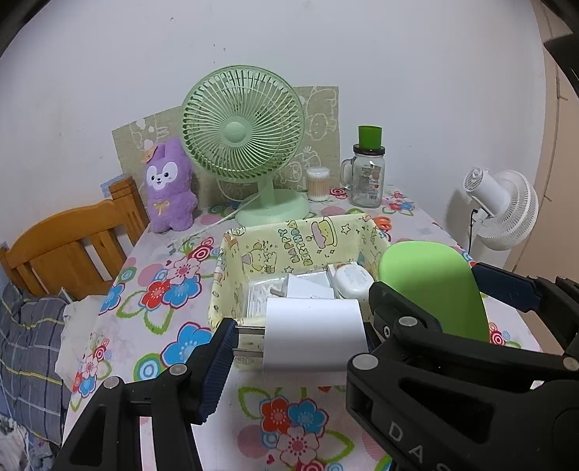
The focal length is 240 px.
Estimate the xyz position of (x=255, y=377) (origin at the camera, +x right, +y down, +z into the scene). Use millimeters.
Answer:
(-39, 157, 233)

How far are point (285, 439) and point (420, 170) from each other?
77.2 centimetres

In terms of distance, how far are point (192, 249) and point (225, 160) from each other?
0.19 meters

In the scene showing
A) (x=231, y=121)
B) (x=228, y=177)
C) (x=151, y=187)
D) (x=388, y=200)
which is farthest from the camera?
(x=388, y=200)

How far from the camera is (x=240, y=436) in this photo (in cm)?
17.4

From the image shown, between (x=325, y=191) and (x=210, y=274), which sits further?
(x=325, y=191)

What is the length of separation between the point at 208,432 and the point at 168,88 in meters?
0.67

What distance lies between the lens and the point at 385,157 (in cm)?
63.5

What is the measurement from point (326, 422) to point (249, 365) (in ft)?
0.34

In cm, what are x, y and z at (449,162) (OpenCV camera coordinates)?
(53.8, -26.4, 66.1)

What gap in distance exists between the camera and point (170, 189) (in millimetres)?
497

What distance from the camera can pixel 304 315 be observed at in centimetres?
10.1

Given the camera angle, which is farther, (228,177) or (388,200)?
(388,200)

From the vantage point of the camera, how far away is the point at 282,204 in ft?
1.77

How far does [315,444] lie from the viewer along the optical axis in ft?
0.53

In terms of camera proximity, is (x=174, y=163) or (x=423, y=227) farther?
(x=174, y=163)

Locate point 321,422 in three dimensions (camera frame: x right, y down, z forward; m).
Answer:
(0.031, 0.182, 0.182)

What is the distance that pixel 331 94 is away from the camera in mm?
529

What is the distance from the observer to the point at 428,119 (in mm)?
580

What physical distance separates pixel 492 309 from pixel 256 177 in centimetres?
46.4

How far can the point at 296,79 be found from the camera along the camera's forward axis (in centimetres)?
50.0

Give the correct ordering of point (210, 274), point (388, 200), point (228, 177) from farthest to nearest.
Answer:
point (388, 200)
point (228, 177)
point (210, 274)

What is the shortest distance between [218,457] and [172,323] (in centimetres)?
20.5
